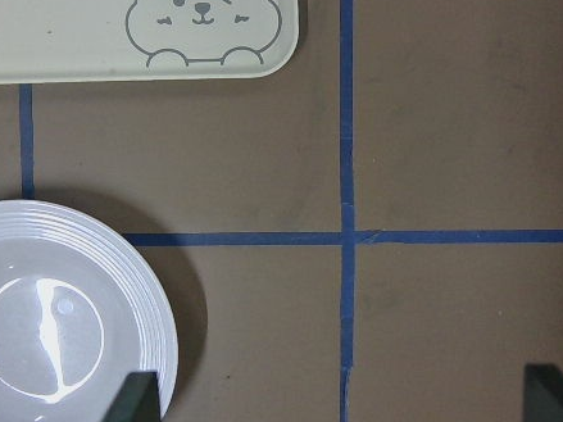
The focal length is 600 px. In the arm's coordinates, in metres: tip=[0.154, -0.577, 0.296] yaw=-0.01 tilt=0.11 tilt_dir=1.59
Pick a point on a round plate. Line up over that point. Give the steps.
Round plate: pixel (22, 309)
Going straight down, the gripper lands at: (312, 239)
Offset right in the image ≈ -0.225 m
Offset up in the image ≈ -0.049 m
Image right, in the arm's axes = (cos(yaw), sin(yaw)) = (cos(-0.01), sin(-0.01)) = (1.000, -0.010)
Image up, in the arm's axes = (-sin(yaw), cos(yaw)) = (0.010, 1.000)
Move = offset right × image right + offset up × image up = -0.225 × (1.000, -0.010) + (-0.049) × (0.010, 1.000) = (-0.225, -0.047) m
Target = tip + move = (0.154, -0.577) + (-0.225, -0.047) = (-0.071, -0.624) m
Length of the move = √((-0.225)² + (-0.047)²) = 0.230 m
Lined up before the move (within 0.02 m)? 0.230 ≥ 0.02, so no
